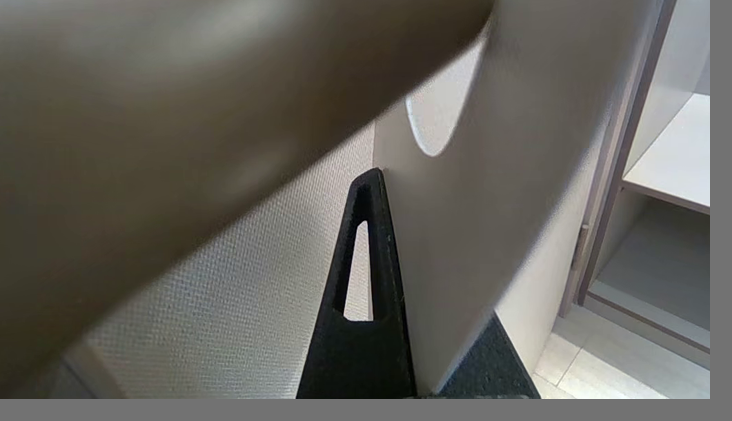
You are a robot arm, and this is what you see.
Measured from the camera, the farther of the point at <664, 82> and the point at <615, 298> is the point at <615, 298>.
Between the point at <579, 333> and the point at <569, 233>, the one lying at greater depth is the point at <579, 333>.
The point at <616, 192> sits nine hundred twelve millimetres from the camera.
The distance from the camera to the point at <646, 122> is eight hundred ninety-one millimetres.
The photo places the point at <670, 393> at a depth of nine hundred fifty-six millimetres.
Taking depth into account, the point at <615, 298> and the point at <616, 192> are three hundred fifty-six millimetres apart.
